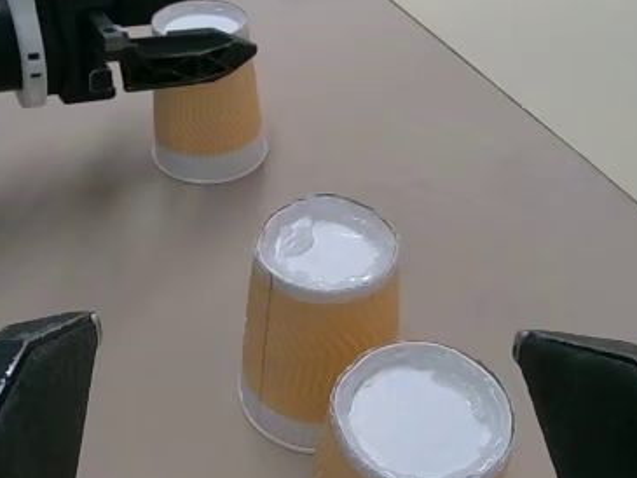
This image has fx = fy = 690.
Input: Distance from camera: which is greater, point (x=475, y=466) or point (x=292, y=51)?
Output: point (x=292, y=51)
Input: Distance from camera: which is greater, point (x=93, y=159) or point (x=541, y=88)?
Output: point (x=541, y=88)
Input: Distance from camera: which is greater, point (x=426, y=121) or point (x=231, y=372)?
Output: point (x=426, y=121)
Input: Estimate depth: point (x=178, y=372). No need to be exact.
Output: around 12 inches
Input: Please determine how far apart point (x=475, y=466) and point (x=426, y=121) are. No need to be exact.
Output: around 13 inches
